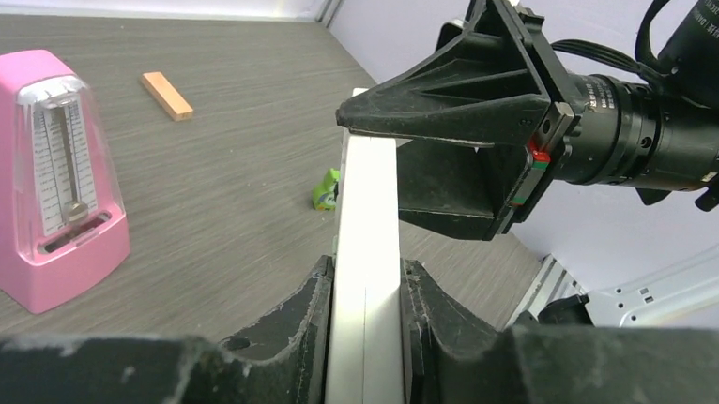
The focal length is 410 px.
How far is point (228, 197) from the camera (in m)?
0.499
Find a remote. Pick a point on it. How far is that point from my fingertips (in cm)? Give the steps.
Where the fingertips would meet: at (371, 267), depth ≈ 14.9 cm
Remote: at (370, 199), depth ≈ 13.8 cm
Ahead = object depth − fingertip depth = 13.8 − 14.9 = -1.1 cm
Right of the fingertips ≈ 0.0 cm
Down from the fingertips ≈ -2.5 cm
Total distance = √(ahead² + right² + down²) = √((-1.1)² + 0.0² + (-2.5)²) = 2.7 cm
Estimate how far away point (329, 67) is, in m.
0.807
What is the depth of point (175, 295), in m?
0.397
